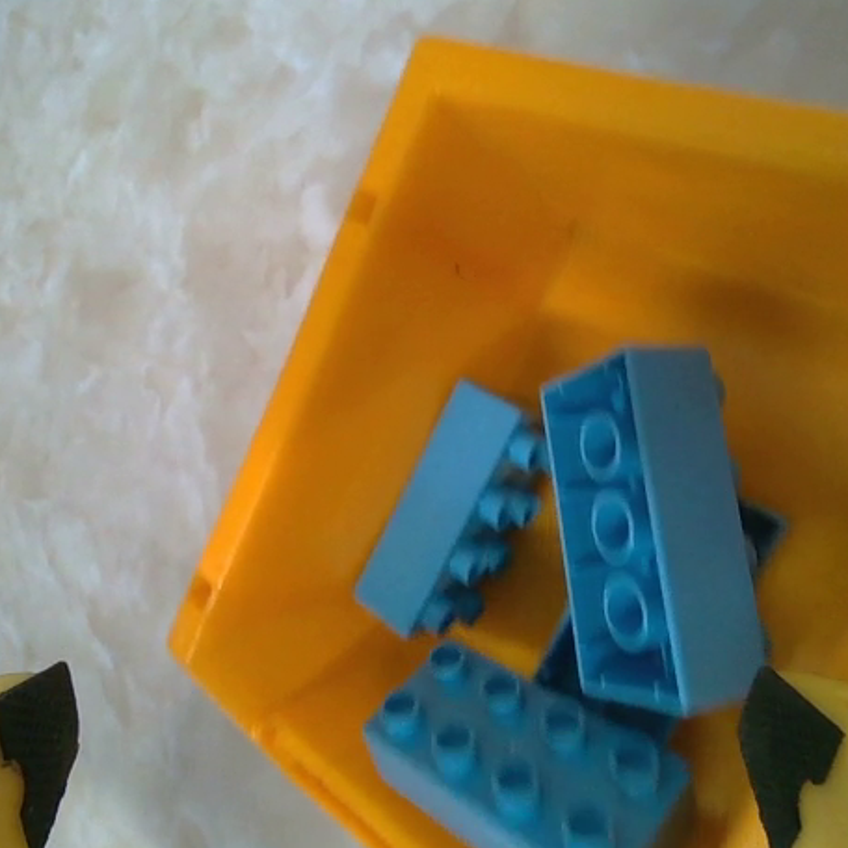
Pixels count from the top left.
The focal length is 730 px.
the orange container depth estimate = 152 millimetres
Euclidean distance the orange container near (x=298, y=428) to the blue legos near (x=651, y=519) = 72 millimetres
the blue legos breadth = 34 millimetres
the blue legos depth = 133 millimetres
